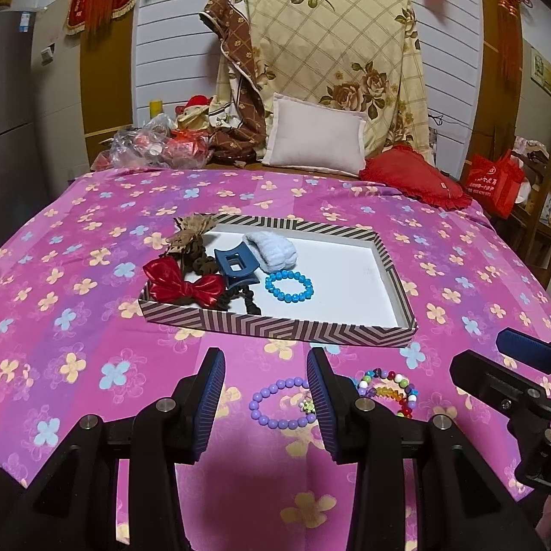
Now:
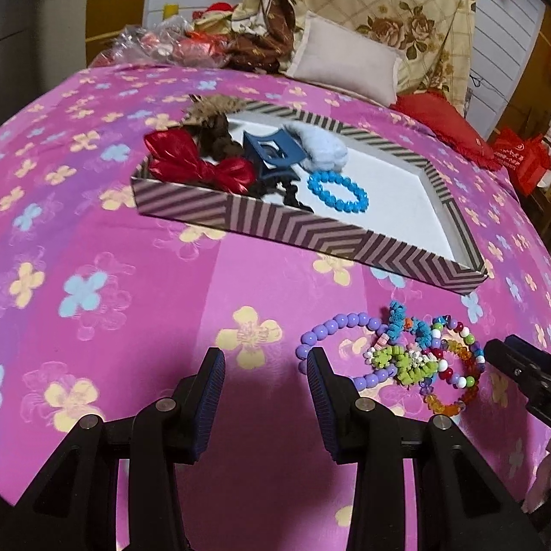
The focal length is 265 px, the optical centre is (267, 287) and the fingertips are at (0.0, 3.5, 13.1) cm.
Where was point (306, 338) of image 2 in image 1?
[255, 397]
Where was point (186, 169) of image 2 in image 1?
[174, 290]
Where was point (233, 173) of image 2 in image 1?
[207, 287]
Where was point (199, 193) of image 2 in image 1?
[183, 309]
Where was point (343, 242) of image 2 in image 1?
[281, 330]
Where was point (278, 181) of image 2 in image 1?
[239, 288]
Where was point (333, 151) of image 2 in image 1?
[283, 254]
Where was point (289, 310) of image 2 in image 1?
[245, 380]
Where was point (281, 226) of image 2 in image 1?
[238, 325]
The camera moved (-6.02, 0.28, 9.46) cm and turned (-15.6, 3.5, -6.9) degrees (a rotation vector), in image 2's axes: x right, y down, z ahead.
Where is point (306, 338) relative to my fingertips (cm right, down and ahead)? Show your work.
Same point in image 1: (255, 397)
Lens distortion: small
Corrected for the turn = (255, 397) rotated by (15.6, -3.5, 6.9) degrees = (232, 317)
Parallax in x = 232 − 306 = -74 px
Pixels from centre = 232 − 267 = -35 px
Depth = (focal length × move right − pixels from centre × move ahead) / parallax = (265 × (-6.02) − (-35) × 9.46) / (-74) = (-1595.3 − (-331.1)) / (-74) = -1264.2 / (-74) = 17.1 cm
Right of the camera = (x − centre x) × depth / focal length = (306 − 267) × 17.1 / 265 = 2.5 cm
Down from the camera = (y − centre y) × depth / focal length = (338 − 287) × 17.1 / 265 = 3.3 cm
Offset = (right, down, depth) − fingertips = (2.5, 3.3, 17.1) − (0.0, 3.5, 13.1) = (2.5, -0.2, 4.0) cm
Between the fingers? no
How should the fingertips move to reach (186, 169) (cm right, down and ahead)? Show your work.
Same point in image 1: (174, 290)
Lens distortion: too large to triangulate
Depth by eye ≈ 19.1 cm
Right of the camera ≈ -6.5 cm
Down from the camera ≈ -9.4 cm
Offset = (right, down, depth) − fingertips = (-6.5, -9.4, 19.1) − (0.0, 3.5, 13.1) = (-6.5, -12.9, 6.0) cm
Between the fingers? no
